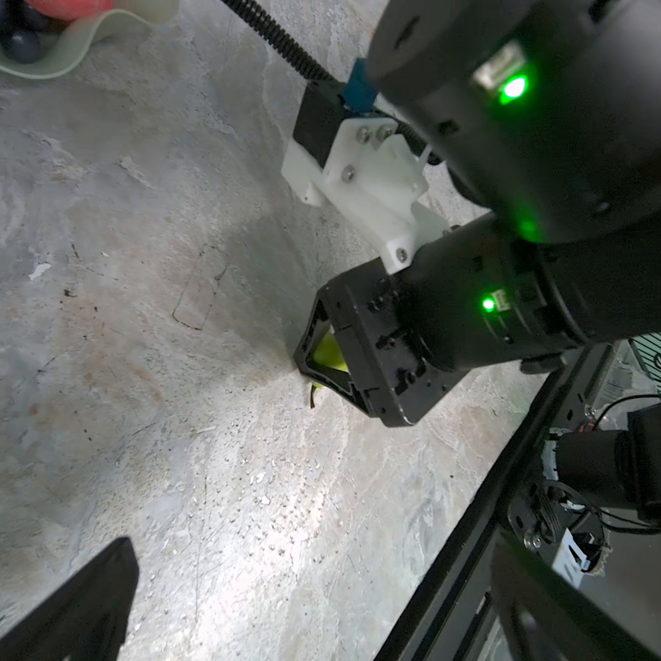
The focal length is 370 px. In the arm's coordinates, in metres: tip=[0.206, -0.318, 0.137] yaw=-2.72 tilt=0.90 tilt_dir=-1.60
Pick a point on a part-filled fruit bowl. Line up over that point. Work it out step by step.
Part-filled fruit bowl: at (31, 39)
Where the gripper would land: (194, 510)
Offset right in the picture ≈ -0.109 m
Offset up in the picture ≈ 0.217 m
Picture right, in the arm's axes = (cos(yaw), sin(yaw)) = (cos(-2.72), sin(-2.72)) = (-0.912, -0.409)
Picture up, in the arm's axes = (-sin(yaw), cos(yaw)) = (0.409, -0.912)
Move = offset right * picture right + offset up * picture up = -0.109 * (-0.912, -0.409) + 0.217 * (0.409, -0.912) = (0.188, -0.153) m
Target = tip + move = (0.206, -0.318) + (0.188, -0.153) = (0.394, -0.471) m
Distance to move = sqrt(0.188^2 + (-0.153)^2) = 0.242 m
Already lined up (within 0.02 m)? 0.242 >= 0.02, so no
